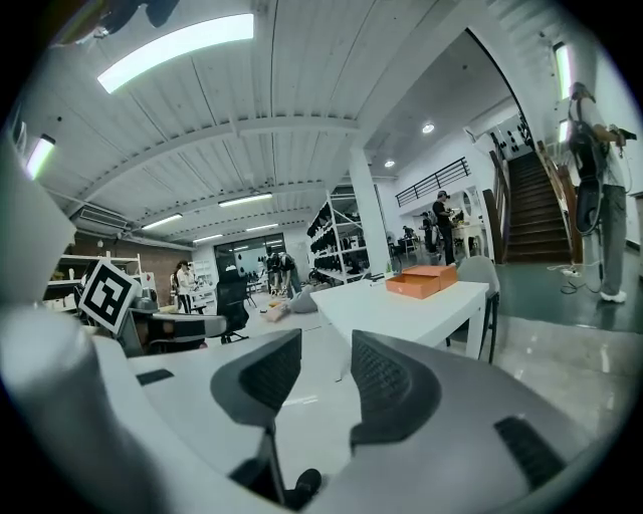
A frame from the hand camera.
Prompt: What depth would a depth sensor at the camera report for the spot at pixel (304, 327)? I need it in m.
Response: 2.28

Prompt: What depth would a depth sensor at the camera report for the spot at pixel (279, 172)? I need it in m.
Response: 2.87

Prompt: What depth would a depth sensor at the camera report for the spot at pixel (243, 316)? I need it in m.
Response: 1.82

